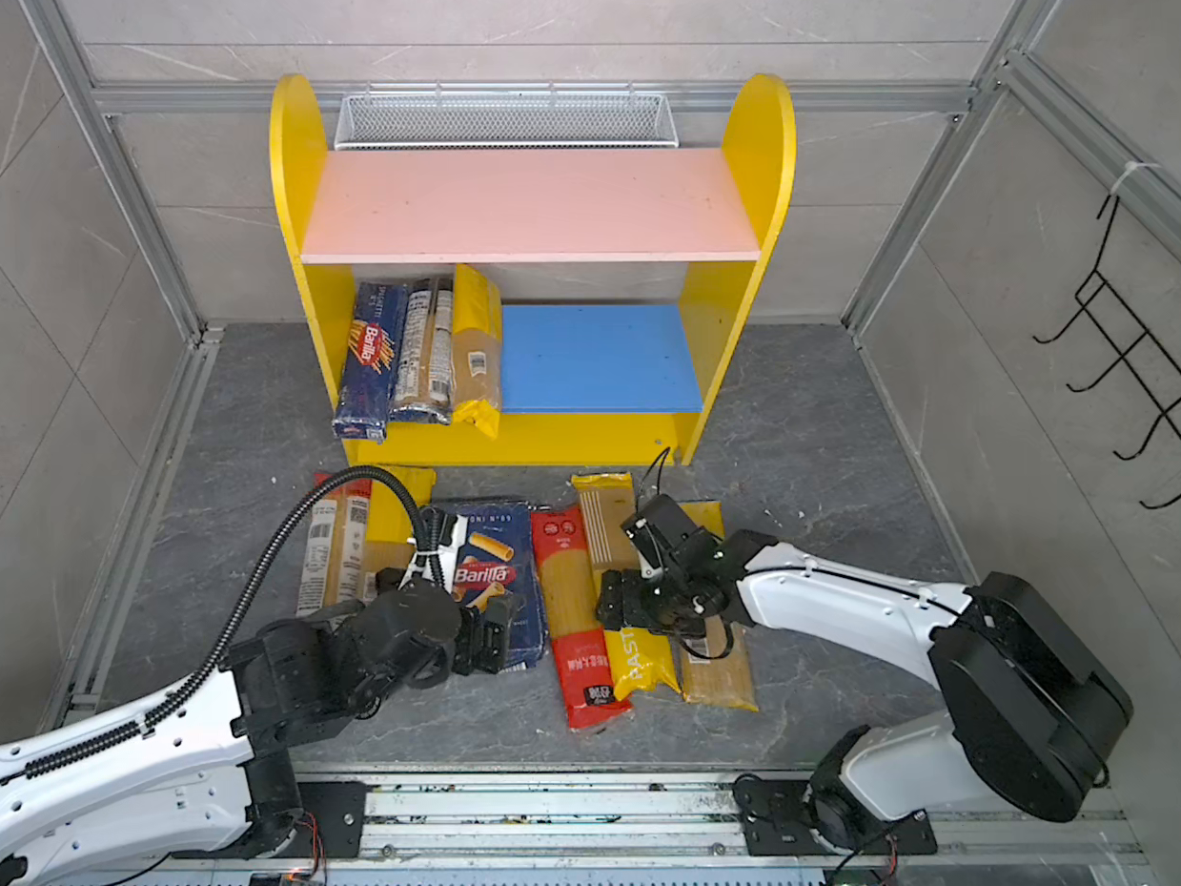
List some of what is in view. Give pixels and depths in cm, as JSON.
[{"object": "blue Barilla spaghetti box", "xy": [367, 382], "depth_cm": 91.4}, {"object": "aluminium base rail", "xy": [556, 844], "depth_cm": 74.1}, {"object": "yellow shelf unit", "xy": [650, 255], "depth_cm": 73.2}]
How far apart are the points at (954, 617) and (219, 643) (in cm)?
50.9
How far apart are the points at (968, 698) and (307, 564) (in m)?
0.721
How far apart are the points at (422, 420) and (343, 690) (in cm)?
41.5
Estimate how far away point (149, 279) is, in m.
1.136
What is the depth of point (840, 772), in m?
0.644
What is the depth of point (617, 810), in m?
0.766
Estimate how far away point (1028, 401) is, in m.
0.897
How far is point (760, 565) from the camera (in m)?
0.618
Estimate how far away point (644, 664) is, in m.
0.820
